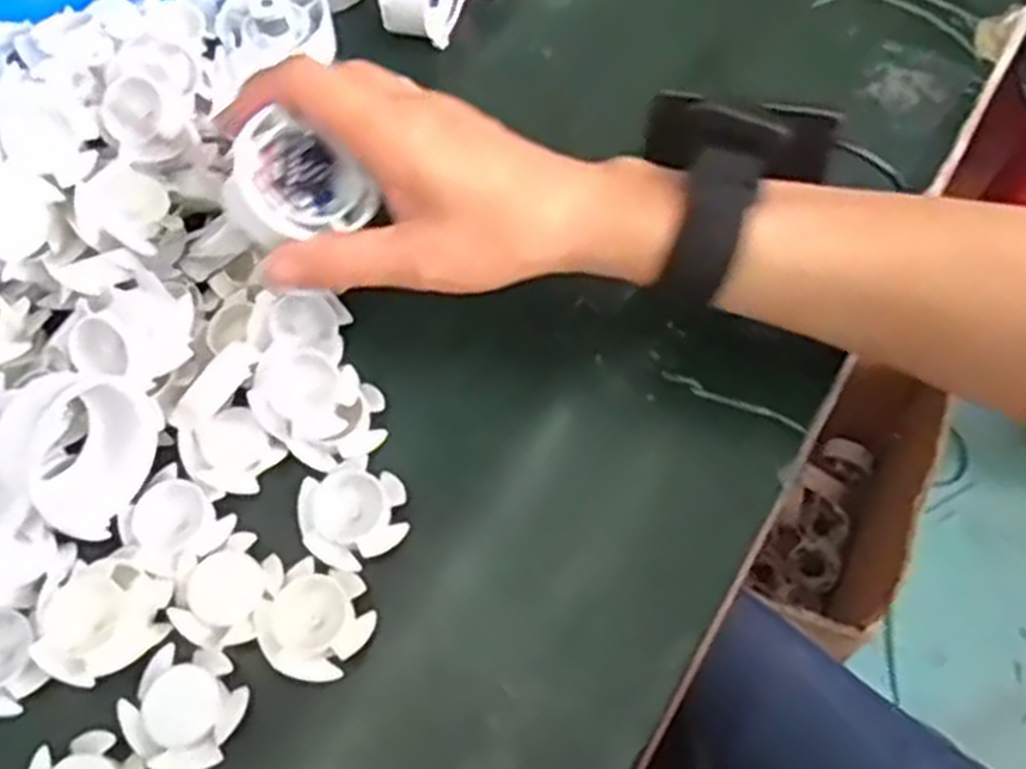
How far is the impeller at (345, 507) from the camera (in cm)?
37.2
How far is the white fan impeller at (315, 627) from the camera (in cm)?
35.1
